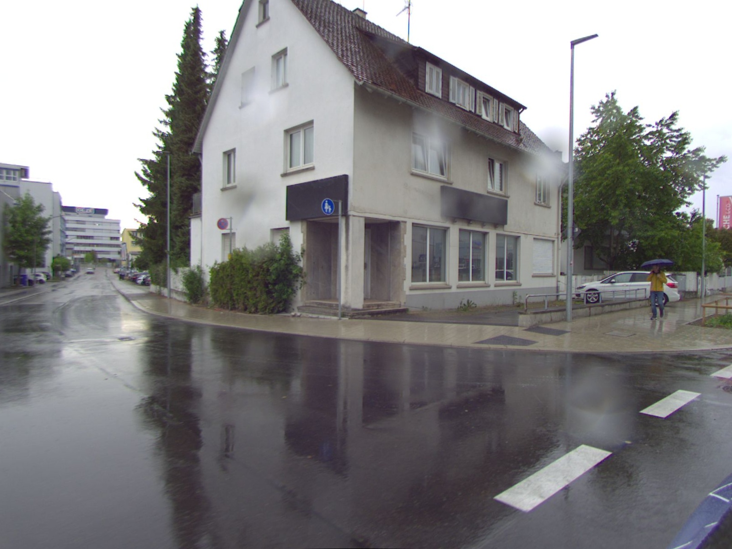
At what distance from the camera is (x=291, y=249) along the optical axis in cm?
1479

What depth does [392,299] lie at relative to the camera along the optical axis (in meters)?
14.4

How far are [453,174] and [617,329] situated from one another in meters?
7.29

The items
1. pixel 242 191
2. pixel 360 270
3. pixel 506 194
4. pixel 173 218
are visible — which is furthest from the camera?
pixel 173 218

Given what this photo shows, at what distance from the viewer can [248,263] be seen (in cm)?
1486

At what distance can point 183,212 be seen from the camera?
24.8 meters

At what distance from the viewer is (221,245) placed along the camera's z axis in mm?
18274

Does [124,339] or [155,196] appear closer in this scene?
[124,339]

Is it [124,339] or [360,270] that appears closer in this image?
[124,339]

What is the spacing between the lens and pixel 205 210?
19268mm

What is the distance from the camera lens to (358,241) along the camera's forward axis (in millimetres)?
12923

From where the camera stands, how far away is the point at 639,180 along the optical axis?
25558mm

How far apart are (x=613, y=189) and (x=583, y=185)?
254 centimetres

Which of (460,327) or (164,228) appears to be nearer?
(460,327)

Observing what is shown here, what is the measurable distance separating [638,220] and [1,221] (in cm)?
5837

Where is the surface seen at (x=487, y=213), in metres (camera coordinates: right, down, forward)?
(4.68, -2.27, 17.59)

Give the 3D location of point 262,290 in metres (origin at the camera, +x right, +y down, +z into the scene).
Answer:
(-3.33, 0.51, 14.61)

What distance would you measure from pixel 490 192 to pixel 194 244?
1298 centimetres

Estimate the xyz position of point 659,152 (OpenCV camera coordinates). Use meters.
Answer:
(17.25, -6.93, 26.90)

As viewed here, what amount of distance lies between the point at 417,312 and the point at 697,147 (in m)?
22.0

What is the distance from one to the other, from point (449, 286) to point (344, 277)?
15.6 feet

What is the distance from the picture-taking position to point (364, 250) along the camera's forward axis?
15.1 metres

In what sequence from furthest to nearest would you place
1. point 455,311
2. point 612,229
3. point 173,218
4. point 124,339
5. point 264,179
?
1. point 612,229
2. point 173,218
3. point 264,179
4. point 455,311
5. point 124,339
